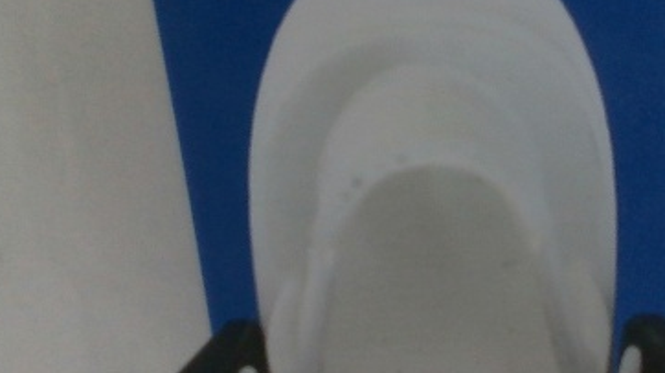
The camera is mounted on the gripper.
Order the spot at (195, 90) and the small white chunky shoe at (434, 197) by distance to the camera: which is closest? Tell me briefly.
That would be the small white chunky shoe at (434, 197).

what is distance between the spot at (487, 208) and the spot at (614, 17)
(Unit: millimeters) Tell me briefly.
Looks like 69 mm.

